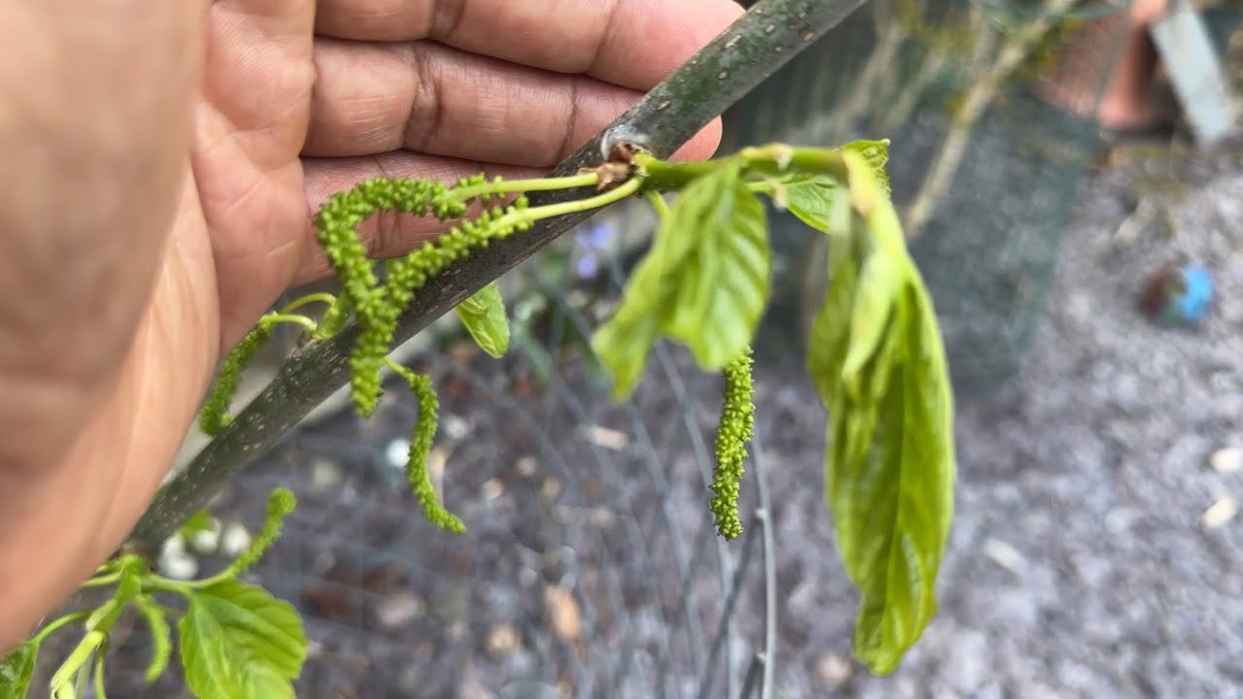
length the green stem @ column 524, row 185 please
The longest measurement of the green stem @ column 524, row 185 is around 2.7 cm.
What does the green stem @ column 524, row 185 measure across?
Side to side, the width of the green stem @ column 524, row 185 is about 0.2 cm.
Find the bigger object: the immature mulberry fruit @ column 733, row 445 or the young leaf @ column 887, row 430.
Physically, out of the young leaf @ column 887, row 430 and the immature mulberry fruit @ column 733, row 445, the larger is the young leaf.
